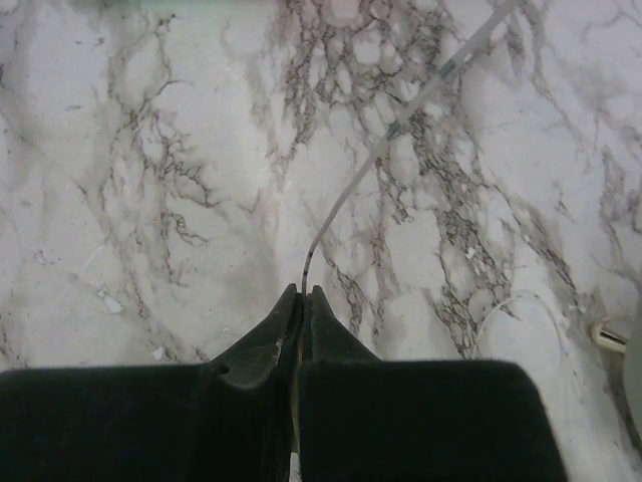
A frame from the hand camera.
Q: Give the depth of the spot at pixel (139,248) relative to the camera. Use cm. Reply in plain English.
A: Close to 25.5 cm.
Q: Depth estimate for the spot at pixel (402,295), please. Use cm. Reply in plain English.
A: 27.3 cm.
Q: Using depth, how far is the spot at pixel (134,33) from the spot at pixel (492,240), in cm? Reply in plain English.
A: 30.0 cm or so.
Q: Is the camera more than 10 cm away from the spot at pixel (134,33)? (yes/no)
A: yes
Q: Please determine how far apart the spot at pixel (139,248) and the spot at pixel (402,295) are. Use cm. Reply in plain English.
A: It's about 17.9 cm.
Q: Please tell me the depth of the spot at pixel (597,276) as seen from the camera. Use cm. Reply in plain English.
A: The spot at pixel (597,276) sits about 29.6 cm away.
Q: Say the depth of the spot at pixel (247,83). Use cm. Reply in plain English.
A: Roughly 28.5 cm.
